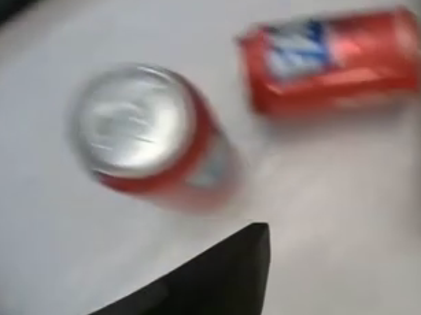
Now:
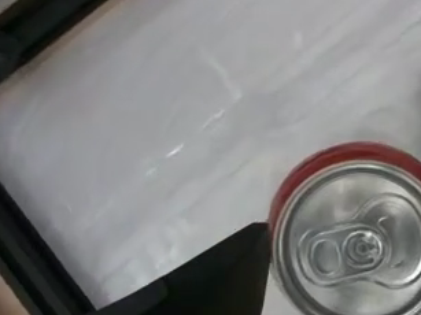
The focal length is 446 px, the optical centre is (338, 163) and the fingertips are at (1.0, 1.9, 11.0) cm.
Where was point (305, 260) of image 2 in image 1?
[93, 133]
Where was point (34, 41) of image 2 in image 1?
out of view
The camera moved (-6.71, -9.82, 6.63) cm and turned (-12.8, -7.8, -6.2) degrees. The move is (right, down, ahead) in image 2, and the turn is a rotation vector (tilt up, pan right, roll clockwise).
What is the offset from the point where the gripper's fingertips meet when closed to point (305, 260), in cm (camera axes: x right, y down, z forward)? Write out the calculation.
Same point in image 1: (93, 133)
Lens distortion: small
With the camera's turn undone = (93, 133) rotated by (12.8, 7.8, 6.2) degrees = (168, 12)
Disparity in y = 12 − 260 = -248 px
Pixels from centre = 12 − 163 = -151 px
Depth = (focal length × move down − pixels from centre × move ahead) ÷ disparity = (446 × (-9.82) − (-151) × 6.63) ÷ (-248) = (-4379.72 − (-1001.13)) ÷ (-248) = -3378.59 ÷ (-248) = 13.6 cm
Right of the camera = (x − centre x) × depth ÷ focal length = (305 − 338) × 13.6 ÷ 446 = -1.0 cm
Down from the camera = (y − centre y) × depth ÷ focal length = (260 − 163) × 13.6 ÷ 446 = 3.0 cm
From the fingertips = (right, down, depth) − fingertips = (-1.0, 3.0, 13.6) − (1.0, 1.9, 11.0) = (-2.0, 1.1, 2.6) cm
Is that point where the fingertips would close? no
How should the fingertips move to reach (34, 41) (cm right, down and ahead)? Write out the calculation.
Same point in image 1: out of view, so can't triangulate
Depth by eye ≈ 24.7 cm
Right of the camera ≈ -17.1 cm
Down from the camera ≈ -6.9 cm
From the fingertips = (right, down, depth) − fingertips = (-17.1, -6.9, 24.7) − (1.0, 1.9, 11.0) = (-18.1, -8.8, 13.7) cm
Is that point where the fingertips would close? no
